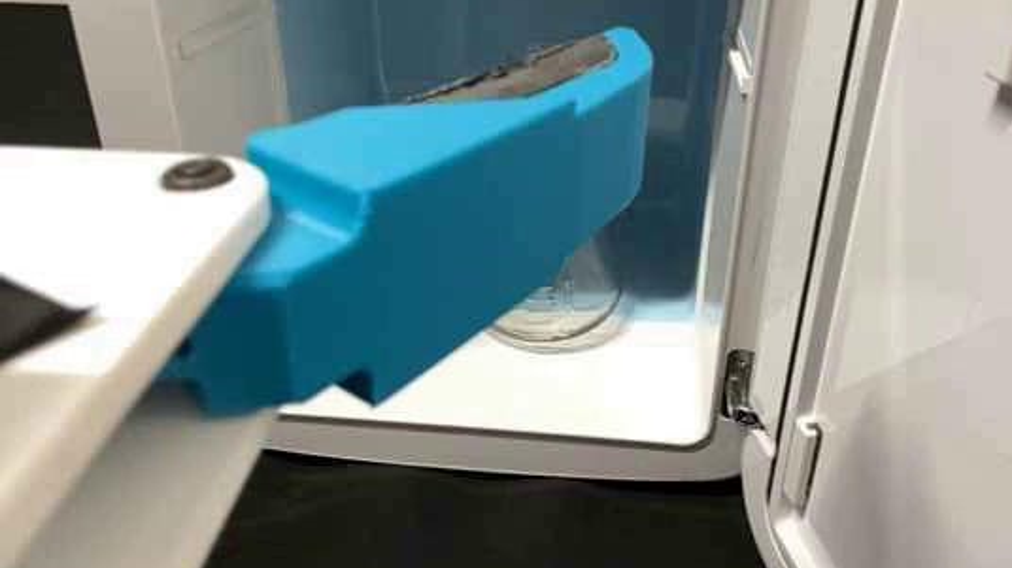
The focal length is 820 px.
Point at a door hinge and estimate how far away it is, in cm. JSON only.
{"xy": [741, 363], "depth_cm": 33.5}
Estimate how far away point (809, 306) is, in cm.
27.2
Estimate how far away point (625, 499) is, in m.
0.360
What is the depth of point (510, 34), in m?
0.493
